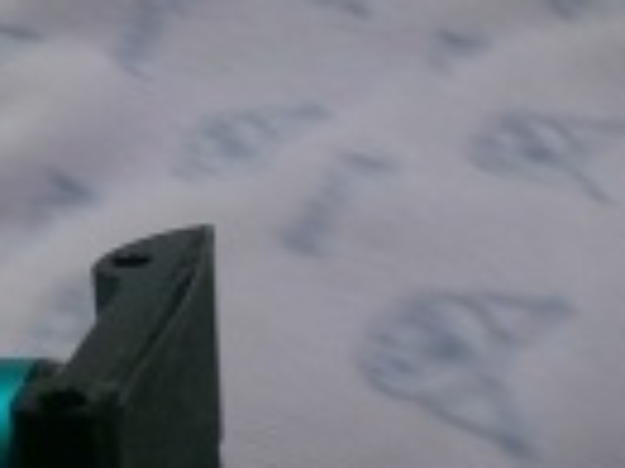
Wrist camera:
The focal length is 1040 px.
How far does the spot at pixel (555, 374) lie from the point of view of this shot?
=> Roughly 169 mm from the viewpoint.
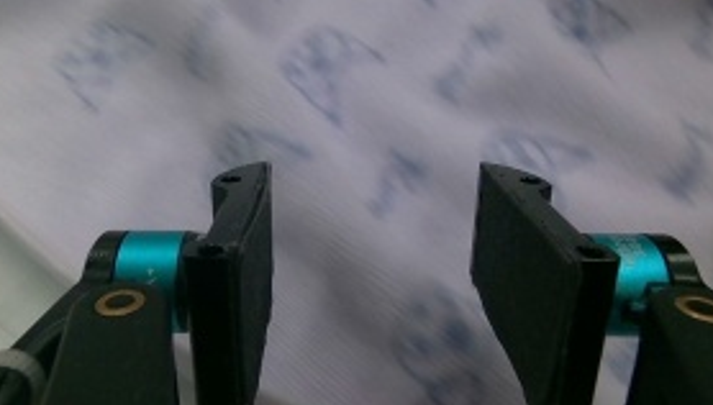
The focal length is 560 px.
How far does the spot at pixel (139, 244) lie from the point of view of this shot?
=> Roughly 82 mm from the viewpoint.
